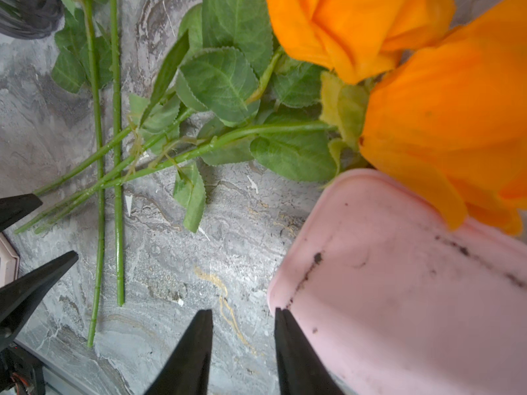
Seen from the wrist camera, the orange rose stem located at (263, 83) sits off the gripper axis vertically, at 85 millimeters up.
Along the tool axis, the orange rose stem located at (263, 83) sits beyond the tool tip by 58 millimeters.
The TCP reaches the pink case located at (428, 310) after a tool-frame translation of 73 millimeters to the right, 9 millimeters up and 2 millimeters back.
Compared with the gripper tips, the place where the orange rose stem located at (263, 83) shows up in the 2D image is higher.
